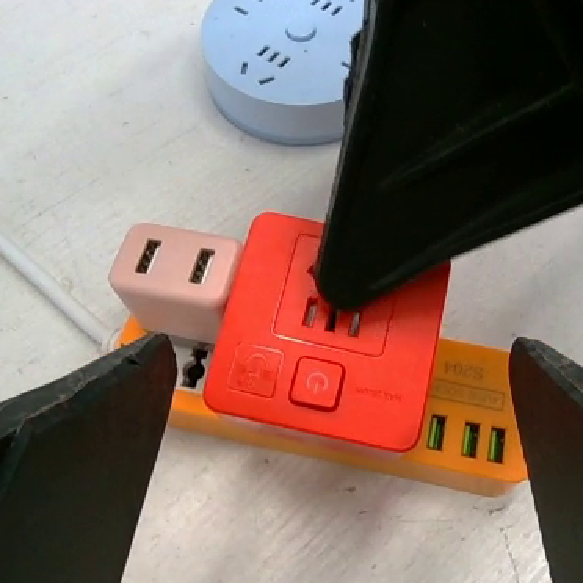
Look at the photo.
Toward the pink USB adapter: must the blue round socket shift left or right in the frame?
left
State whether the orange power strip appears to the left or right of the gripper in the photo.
right
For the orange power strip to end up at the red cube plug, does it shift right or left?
left
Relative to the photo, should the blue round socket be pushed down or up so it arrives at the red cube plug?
down
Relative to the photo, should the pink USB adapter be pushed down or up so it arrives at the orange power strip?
down
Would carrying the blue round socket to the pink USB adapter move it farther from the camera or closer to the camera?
closer
